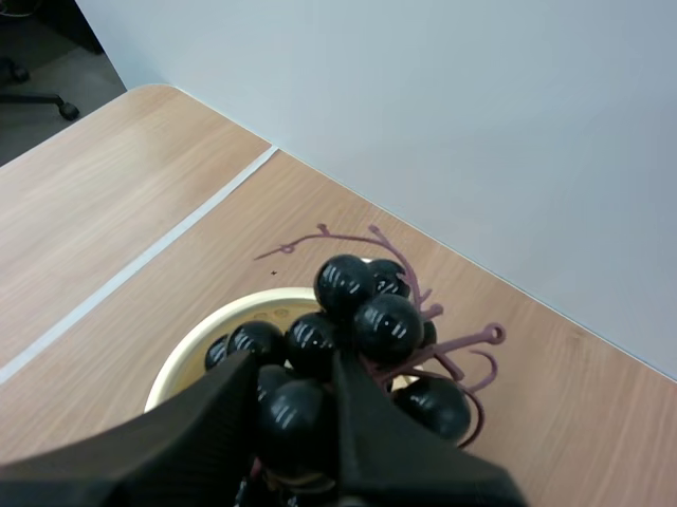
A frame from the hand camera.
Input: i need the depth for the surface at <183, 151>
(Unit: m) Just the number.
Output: 0.442
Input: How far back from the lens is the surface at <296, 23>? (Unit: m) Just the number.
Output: 0.295
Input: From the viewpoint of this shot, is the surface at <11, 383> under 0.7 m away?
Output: yes
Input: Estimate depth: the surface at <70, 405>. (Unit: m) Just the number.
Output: 0.302
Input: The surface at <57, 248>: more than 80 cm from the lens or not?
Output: no
